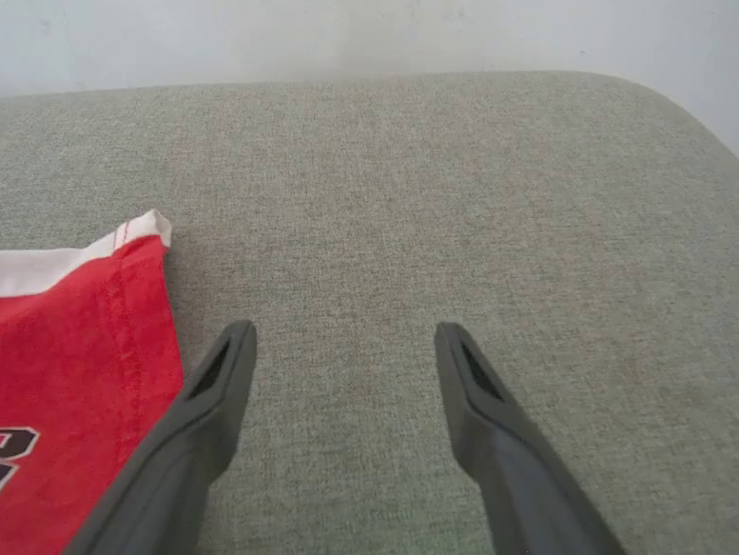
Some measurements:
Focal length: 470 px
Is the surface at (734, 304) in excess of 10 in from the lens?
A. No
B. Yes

A.

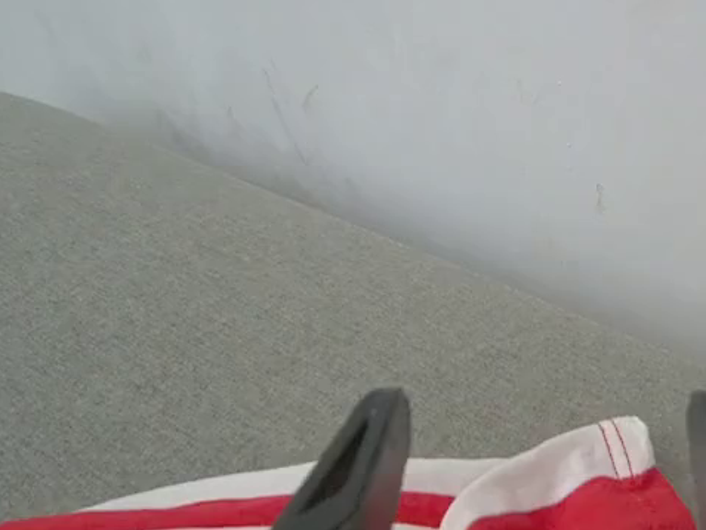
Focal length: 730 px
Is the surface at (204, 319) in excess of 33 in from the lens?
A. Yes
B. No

B.

